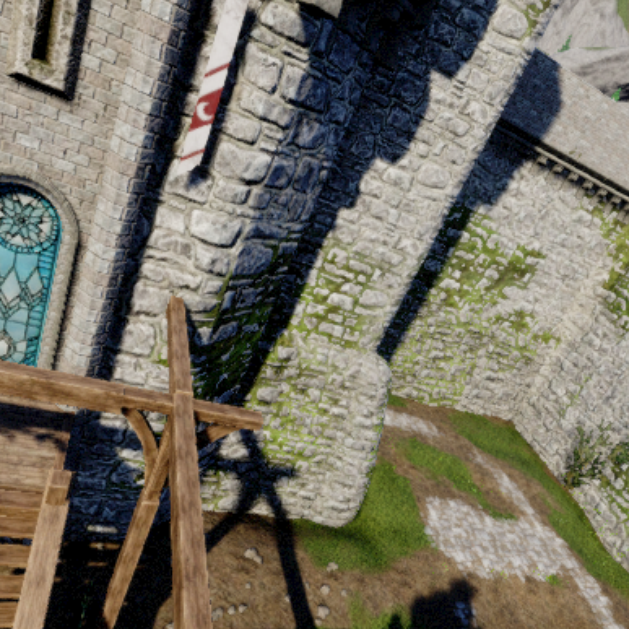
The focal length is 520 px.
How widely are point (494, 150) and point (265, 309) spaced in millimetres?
15445

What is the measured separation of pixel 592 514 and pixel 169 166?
2499cm

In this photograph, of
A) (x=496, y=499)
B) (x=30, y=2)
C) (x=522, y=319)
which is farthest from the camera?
(x=522, y=319)

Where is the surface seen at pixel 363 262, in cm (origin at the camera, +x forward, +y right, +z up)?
(1477, 136, 136)

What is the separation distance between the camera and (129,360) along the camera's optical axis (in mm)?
10606

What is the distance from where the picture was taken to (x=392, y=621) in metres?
14.1

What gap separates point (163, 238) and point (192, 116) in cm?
211

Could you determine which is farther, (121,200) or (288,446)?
(288,446)

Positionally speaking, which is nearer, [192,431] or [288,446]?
[192,431]

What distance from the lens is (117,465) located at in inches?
460

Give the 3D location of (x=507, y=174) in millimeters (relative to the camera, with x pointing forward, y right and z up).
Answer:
(23965, 8574, 6015)

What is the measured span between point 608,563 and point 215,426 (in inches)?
824

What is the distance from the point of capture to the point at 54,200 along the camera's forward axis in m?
8.98

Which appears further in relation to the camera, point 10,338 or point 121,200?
point 10,338

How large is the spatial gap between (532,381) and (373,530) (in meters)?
16.4

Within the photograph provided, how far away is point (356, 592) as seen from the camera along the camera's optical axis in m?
14.2

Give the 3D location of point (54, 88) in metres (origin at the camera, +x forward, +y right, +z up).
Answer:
(8.24, -3.84, 3.27)

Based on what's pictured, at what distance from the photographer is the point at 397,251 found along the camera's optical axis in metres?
14.9

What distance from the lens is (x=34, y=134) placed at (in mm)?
8532

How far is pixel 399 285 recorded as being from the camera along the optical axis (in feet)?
50.5

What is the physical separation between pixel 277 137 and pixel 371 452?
10512 millimetres

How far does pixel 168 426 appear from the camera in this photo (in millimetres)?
7096

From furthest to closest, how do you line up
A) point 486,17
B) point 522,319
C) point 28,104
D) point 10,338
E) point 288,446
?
point 522,319 → point 288,446 → point 486,17 → point 10,338 → point 28,104
